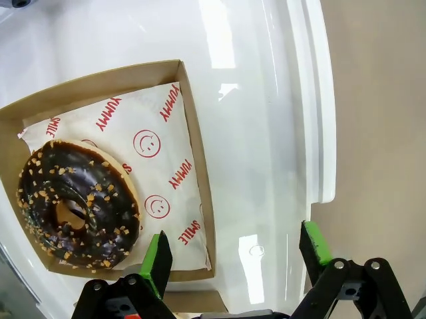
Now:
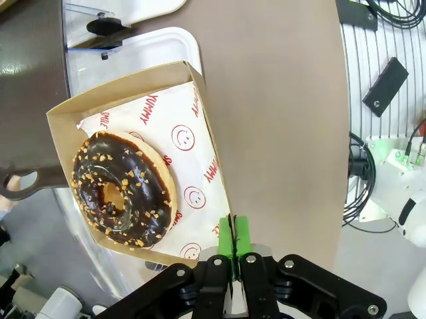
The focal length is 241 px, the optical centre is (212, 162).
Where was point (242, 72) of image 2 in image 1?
[382, 55]
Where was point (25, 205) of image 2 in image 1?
out of view
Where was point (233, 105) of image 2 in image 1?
[365, 130]
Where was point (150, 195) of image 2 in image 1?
moved
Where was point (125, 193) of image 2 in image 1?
moved
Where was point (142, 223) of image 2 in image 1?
moved
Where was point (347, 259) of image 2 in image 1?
hidden
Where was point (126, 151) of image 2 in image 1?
moved
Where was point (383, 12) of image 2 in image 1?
out of view
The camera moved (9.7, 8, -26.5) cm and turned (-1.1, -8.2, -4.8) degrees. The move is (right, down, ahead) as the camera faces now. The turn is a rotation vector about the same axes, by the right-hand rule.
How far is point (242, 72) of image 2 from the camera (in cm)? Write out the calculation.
Match in image 1: (382, 55)
Lens distortion: too large to triangulate
Estimated depth ≈ 37.5 cm
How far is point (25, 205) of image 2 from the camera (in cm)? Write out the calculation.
Match in image 1: out of view, so can't triangulate
Estimated depth ≈ 185.7 cm
